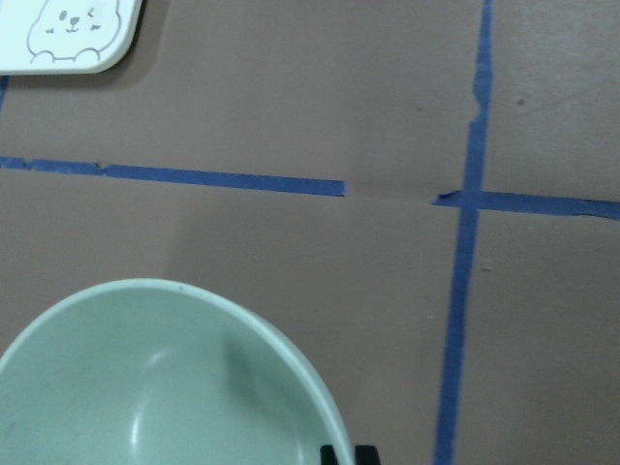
The surface at (128,399) is how far from the camera in centimeters?
19.4
How much distance separates the camera from the surface at (295,101) in centimeters?
29.4
what's the real distance the surface at (562,91) to the surface at (8,14)
Answer in centimeters.
46.3
Nearer to camera: the surface at (320,375), or the surface at (8,14)?
surface at (320,375)
Check which of the surface at (99,276) and the surface at (166,355) is farther from the camera.
surface at (99,276)
What distance separates the surface at (166,355) from the surface at (295,101) in centimeters?
18.0
